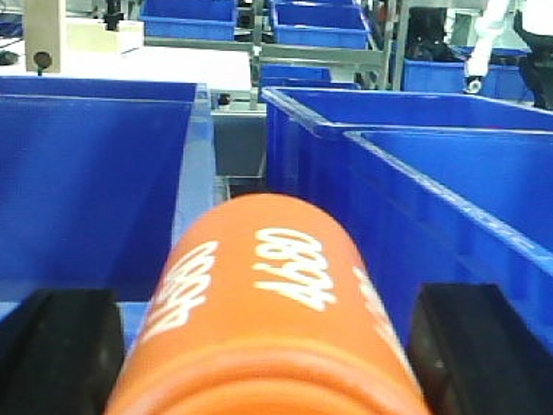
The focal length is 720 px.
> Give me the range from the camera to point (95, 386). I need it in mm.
97
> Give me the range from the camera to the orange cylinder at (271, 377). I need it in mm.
86
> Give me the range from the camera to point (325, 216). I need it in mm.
149
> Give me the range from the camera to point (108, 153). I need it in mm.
628
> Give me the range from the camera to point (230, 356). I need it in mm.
88
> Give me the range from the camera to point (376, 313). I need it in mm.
114
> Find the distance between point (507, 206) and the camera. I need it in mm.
684
